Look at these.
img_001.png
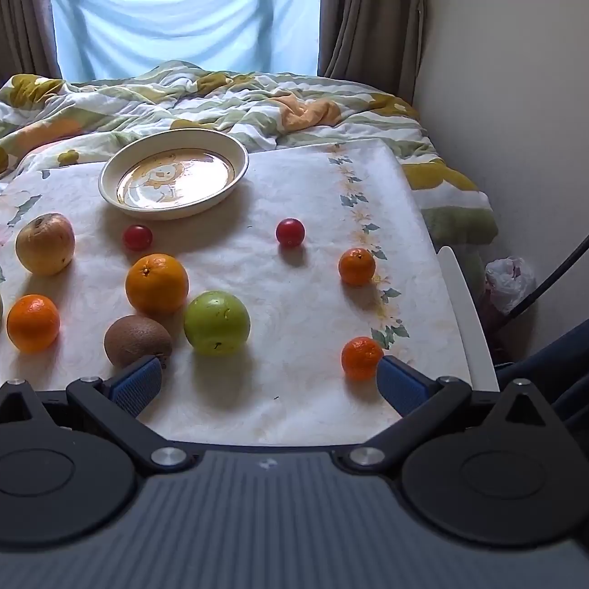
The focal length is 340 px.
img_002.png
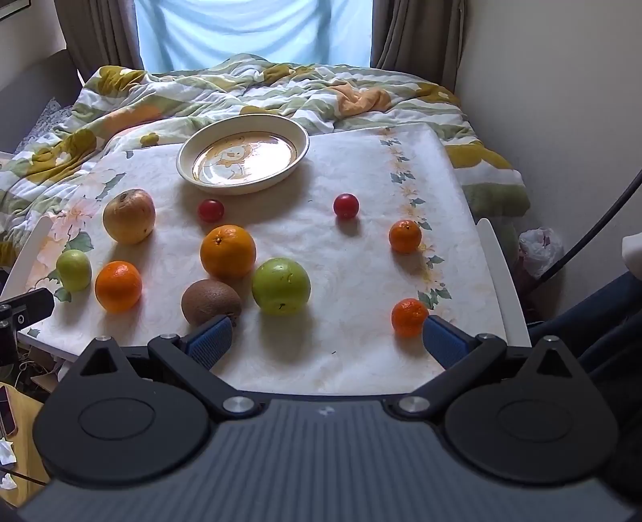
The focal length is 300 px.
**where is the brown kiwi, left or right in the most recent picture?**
Left.

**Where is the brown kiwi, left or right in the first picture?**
Left.

